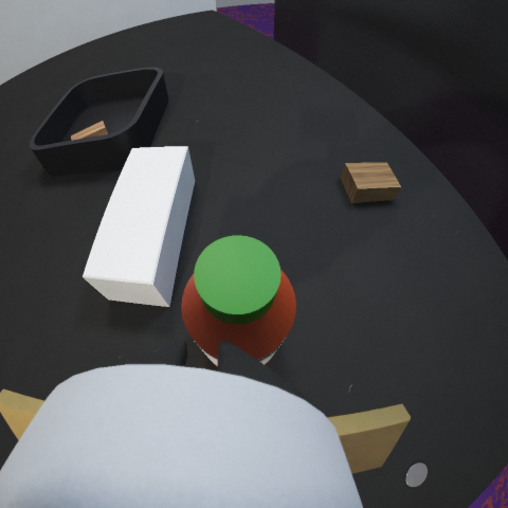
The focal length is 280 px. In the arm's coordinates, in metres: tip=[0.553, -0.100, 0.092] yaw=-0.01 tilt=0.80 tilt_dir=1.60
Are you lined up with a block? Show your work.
Block: pixel (143, 228)
Spot straight below the gripper: (220, 371)
Gap right in the picture: about -0.050 m
Gap up in the picture: about 0.086 m
Picture right, in the arm's axes = (cos(yaw), sin(yaw)) = (cos(-0.01), sin(-0.01)) = (1.000, -0.010)
Picture up, in the arm's axes = (-sin(yaw), cos(yaw)) = (0.010, 1.000)
Move = gap right * picture right + gap up * picture up = -0.050 * (1.000, -0.010) + 0.086 * (0.010, 1.000) = (-0.049, 0.086) m
New position = tip + move = (0.553, -0.100) + (-0.049, 0.086) = (0.504, -0.014) m
Distance to move = sqrt((-0.049)^2 + 0.086^2) = 0.099 m
Lined up (within 0.02 m)? 0.099 >= 0.02, so no
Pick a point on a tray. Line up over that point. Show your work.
Tray: pixel (109, 107)
Spot straight below the gripper: (220, 371)
Gap right in the picture: about -0.164 m
Gap up in the picture: about 0.326 m
Picture right, in the arm's axes = (cos(yaw), sin(yaw)) = (cos(-0.01), sin(-0.01)) = (1.000, -0.010)
Picture up, in the arm's axes = (-sin(yaw), cos(yaw)) = (0.010, 1.000)
Move = gap right * picture right + gap up * picture up = -0.164 * (1.000, -0.010) + 0.326 * (0.010, 1.000) = (-0.161, 0.328) m
New position = tip + move = (0.553, -0.100) + (-0.161, 0.328) = (0.392, 0.228) m
Distance to move = sqrt((-0.161)^2 + 0.328^2) = 0.365 m
Lined up to begin with (within 0.02 m)? 0.365 >= 0.02, so no
